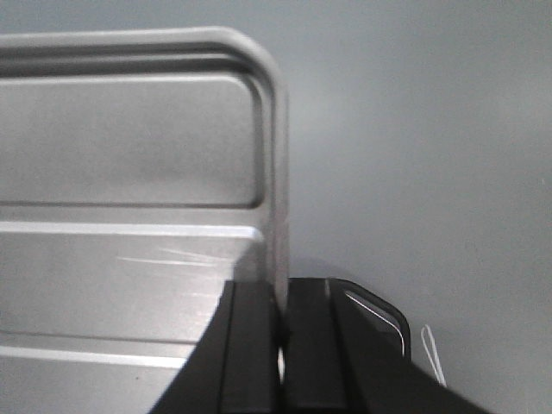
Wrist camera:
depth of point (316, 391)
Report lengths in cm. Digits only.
8.0
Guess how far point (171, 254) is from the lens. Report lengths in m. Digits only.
0.141
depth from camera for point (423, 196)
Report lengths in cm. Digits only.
99.2
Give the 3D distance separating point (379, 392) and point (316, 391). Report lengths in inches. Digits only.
0.6
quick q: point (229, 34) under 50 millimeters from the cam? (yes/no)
No
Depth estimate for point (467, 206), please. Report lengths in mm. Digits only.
1013
